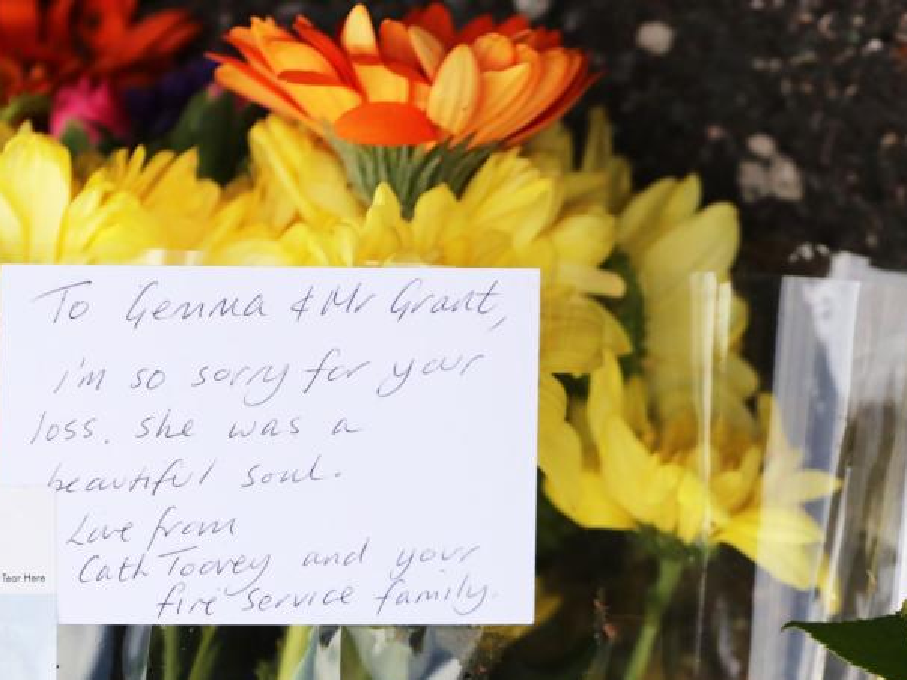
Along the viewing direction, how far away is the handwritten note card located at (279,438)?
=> I'd say 45.4 centimetres.
